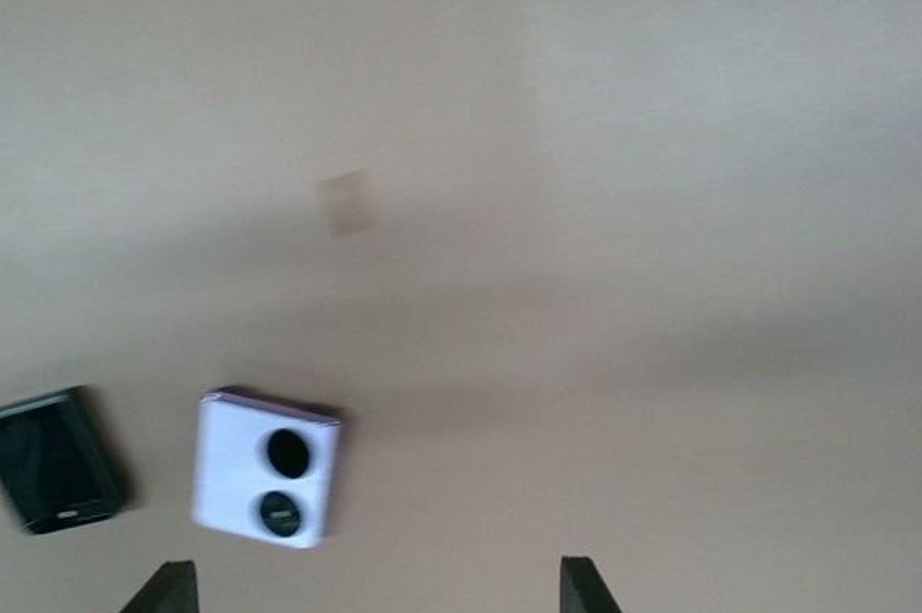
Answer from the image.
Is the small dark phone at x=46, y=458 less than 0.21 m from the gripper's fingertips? no
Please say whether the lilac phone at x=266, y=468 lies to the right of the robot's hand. no
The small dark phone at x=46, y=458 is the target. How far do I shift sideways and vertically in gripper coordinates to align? left: 0.216 m / down: 0.028 m
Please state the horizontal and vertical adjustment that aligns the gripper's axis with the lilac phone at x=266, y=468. left: 0.078 m / down: 0.028 m
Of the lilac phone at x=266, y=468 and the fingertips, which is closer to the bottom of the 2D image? the fingertips
